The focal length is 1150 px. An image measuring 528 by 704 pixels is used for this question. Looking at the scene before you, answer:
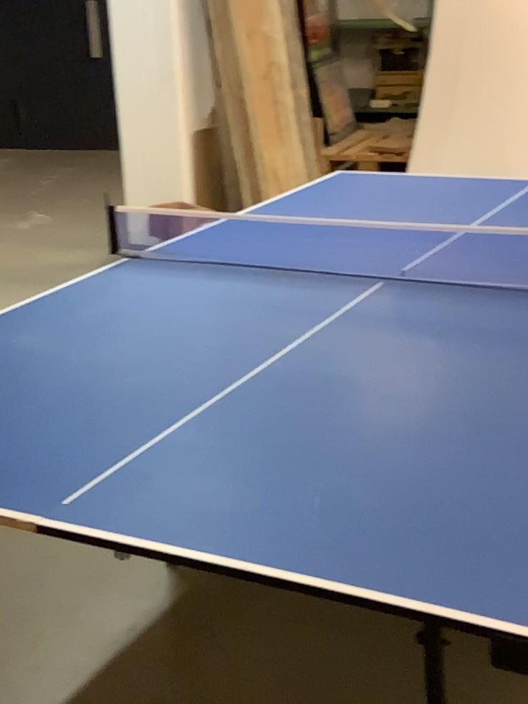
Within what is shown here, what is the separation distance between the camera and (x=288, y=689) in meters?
2.48

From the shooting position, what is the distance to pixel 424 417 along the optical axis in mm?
1932

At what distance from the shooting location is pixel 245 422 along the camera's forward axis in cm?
195

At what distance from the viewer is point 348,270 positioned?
2737 mm

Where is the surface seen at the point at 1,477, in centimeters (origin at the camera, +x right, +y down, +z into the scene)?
(-40, 19, 177)

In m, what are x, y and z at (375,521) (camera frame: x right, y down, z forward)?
(0.16, 0.24, 1.60)

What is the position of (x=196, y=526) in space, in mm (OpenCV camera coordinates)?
(-95, 244, 1602)

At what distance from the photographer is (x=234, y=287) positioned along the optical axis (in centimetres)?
274

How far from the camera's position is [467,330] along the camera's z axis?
2.36m

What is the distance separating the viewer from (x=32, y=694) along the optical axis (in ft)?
8.18

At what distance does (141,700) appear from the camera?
97.0 inches

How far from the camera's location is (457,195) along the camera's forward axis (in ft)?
10.0
